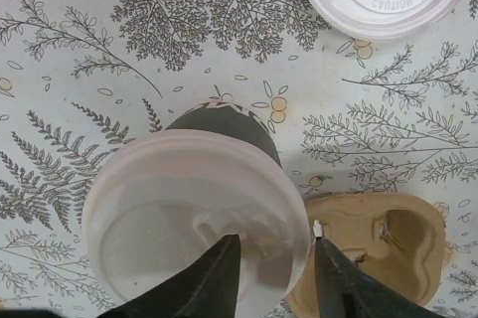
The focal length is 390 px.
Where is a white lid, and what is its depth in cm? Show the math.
Position in the image: (179, 190)
Edges: (86, 200), (308, 246)
Apparent size = √((308 - 86)² + (246 - 200)²) = 227 px
Real size ≈ 8.5 cm
Distance from the camera = focal length · real size / apparent size = 390 · 8.5 / 227 = 14.6 cm
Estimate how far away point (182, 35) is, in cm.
21.8
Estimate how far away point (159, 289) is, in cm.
9.2
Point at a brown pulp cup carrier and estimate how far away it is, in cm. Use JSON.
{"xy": [391, 233], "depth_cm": 27.0}
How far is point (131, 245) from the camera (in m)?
0.15
